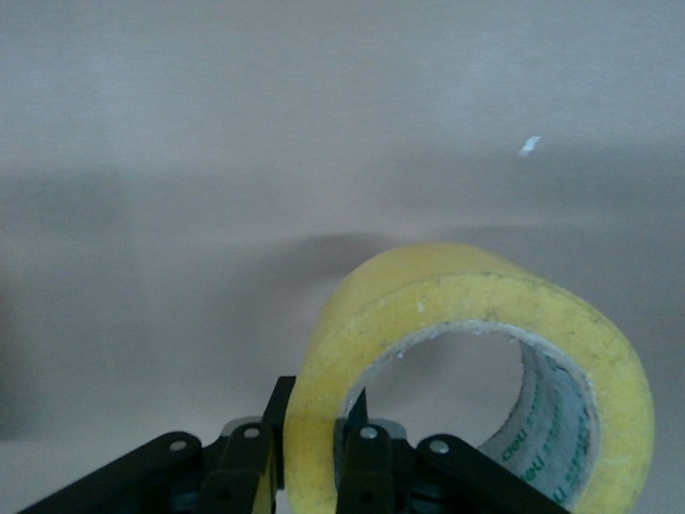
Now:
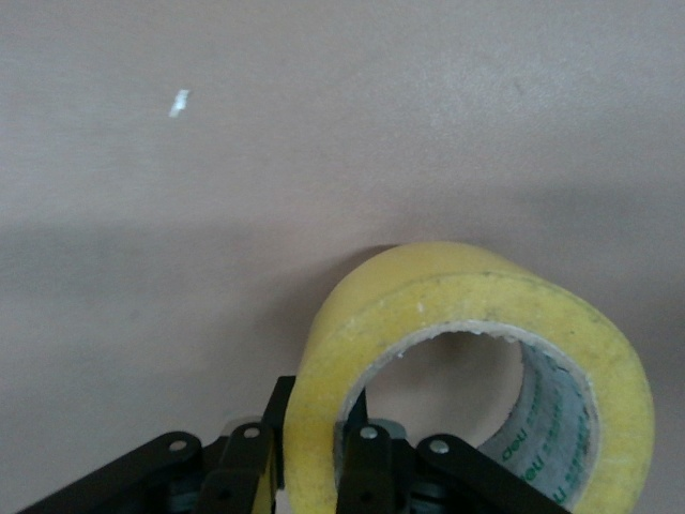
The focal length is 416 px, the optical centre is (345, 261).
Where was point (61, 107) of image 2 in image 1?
[444, 146]
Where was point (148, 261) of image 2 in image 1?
hidden
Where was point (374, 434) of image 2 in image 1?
on the gripper
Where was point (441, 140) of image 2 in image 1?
out of view
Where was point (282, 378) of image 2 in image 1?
on the gripper
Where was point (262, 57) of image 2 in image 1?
[602, 111]
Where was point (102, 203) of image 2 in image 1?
[459, 220]
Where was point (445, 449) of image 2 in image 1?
on the gripper
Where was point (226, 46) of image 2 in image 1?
[576, 102]
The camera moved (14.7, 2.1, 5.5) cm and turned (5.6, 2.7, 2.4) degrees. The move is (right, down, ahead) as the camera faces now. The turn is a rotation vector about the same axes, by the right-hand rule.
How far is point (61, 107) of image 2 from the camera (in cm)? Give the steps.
Same point in image 1: (444, 146)
Lens distortion: small
With the camera's turn undone = (444, 146) rotated by (-5.6, -2.7, -2.4) degrees = (418, 186)
Shift in x = 418 - 61 = 357 px
Pixels from centre = 418 - 345 = 73 px
Depth = (focal length * move right - pixels from centre * move ahead) / shift = (416 * 14.7 - 73 * 5.5) / 357 = (6115.2 - 401.5) / 357 = 5713.7 / 357 = 16.0 cm
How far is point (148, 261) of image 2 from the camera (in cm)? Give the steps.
Same point in image 1: hidden, so can't triangulate
Depth ≈ 17.2 cm
